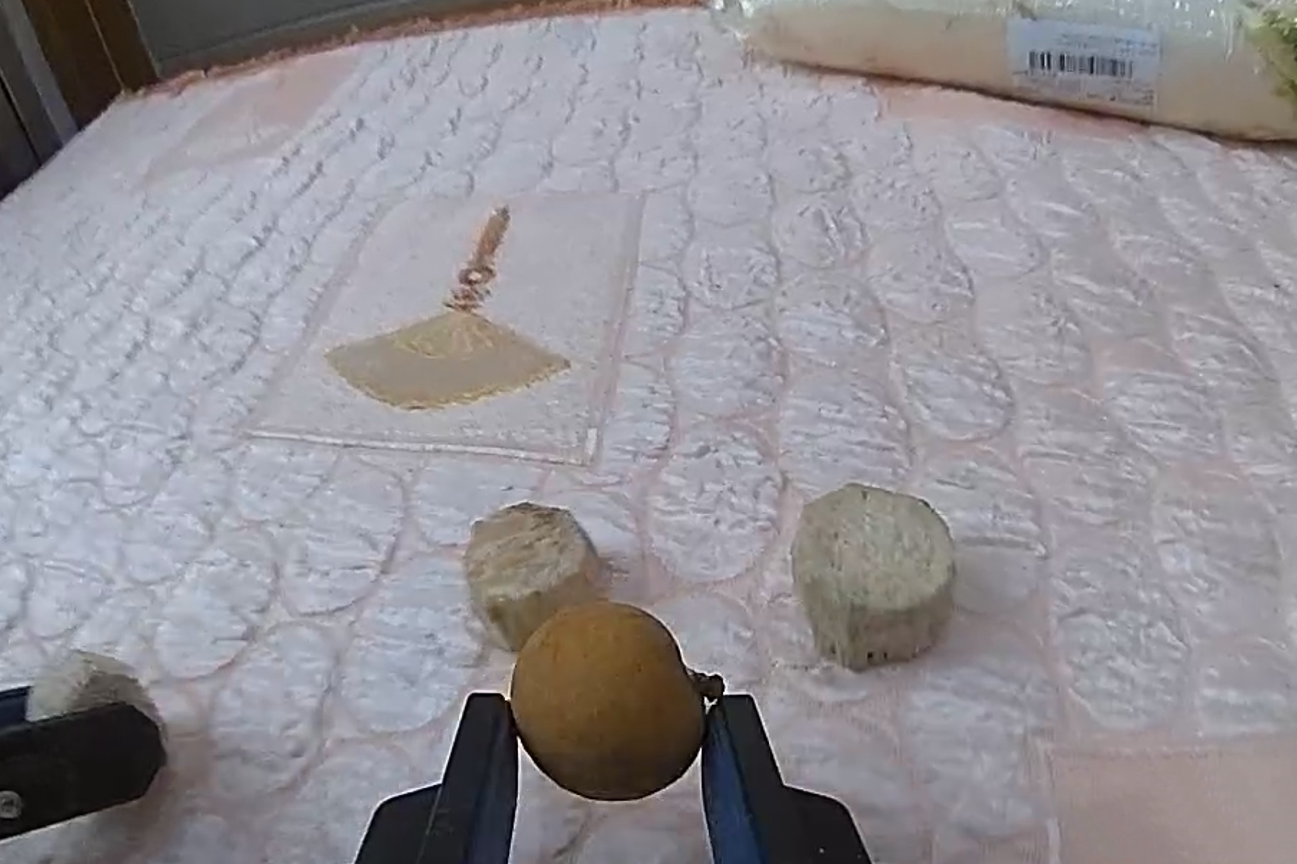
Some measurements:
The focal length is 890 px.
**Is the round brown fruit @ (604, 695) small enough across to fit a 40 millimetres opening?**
yes

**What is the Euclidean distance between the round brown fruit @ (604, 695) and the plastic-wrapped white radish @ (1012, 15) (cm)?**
29.8 centimetres

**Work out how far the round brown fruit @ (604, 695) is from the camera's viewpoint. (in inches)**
4.2 inches

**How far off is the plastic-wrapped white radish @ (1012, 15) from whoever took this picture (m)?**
0.263 metres

